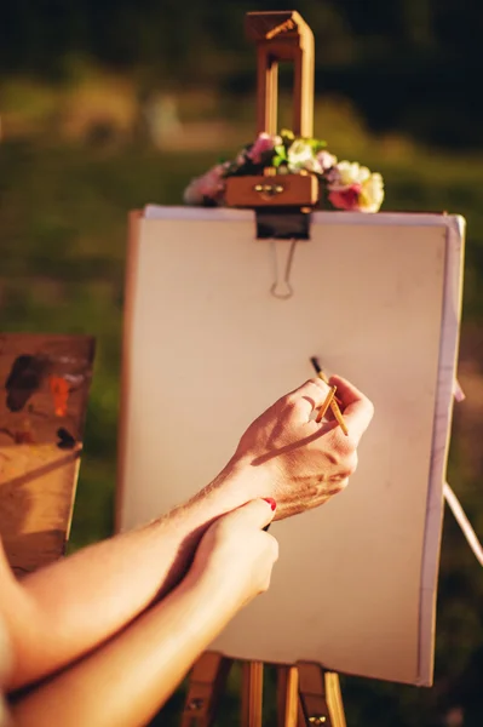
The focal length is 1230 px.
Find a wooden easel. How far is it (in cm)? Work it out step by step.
Pixel: (210, 670)
Edges: (258, 723), (287, 11)
Span in the image = sqrt((287 - 258)^2 + (723 - 11)^2) = 713 px
True span: about 97.7 cm
Depth = focal length * true span / span in the image = 1230 * 97.7 / 713 = 168.5 cm
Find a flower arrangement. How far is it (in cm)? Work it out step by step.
Pixel: (293, 161)
Edges: (191, 181), (380, 176)
Span in the image = sqrt((380 - 191)^2 + (181 - 176)^2) = 189 px
True span: about 25.9 cm
Depth = focal length * true span / span in the image = 1230 * 25.9 / 189 = 168.6 cm
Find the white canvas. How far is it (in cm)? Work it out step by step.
Pixel: (266, 356)
Edges: (245, 211), (379, 676)
Span in the image = sqrt((379 - 245)^2 + (676 - 211)^2) = 484 px
True span: about 65.4 cm
Depth = focal length * true span / span in the image = 1230 * 65.4 / 484 = 166.2 cm
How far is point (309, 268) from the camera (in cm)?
165.8
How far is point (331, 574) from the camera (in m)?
1.672
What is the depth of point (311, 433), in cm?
145.1
